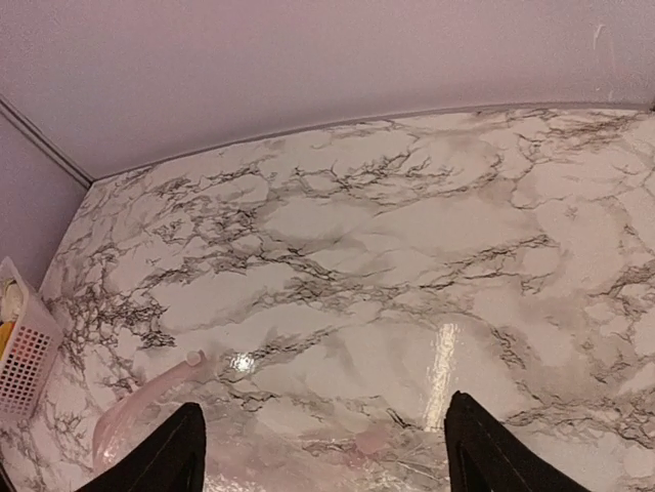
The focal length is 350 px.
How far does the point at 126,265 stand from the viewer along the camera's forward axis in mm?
504

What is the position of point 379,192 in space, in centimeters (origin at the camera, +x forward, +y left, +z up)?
(37.2, -6.5, 5.4)

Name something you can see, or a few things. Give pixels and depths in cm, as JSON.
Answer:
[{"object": "bag", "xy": [261, 466], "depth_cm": 26.6}]

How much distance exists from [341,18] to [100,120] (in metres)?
0.528

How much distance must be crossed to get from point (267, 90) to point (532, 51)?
34.8 cm

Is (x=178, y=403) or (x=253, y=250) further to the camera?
(x=253, y=250)

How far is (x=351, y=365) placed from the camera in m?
0.287

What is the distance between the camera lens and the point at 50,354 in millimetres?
461

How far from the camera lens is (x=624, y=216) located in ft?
0.784

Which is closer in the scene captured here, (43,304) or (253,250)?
(253,250)

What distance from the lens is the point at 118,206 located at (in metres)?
0.627

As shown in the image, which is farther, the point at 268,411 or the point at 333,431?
the point at 268,411

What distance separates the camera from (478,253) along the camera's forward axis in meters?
0.290

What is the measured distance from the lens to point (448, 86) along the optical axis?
0.382 metres

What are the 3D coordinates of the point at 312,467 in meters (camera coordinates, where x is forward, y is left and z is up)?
(0.250, 0.005, -0.185)

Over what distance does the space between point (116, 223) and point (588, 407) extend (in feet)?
2.385

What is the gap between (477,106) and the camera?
0.379 meters

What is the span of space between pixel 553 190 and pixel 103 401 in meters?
0.585
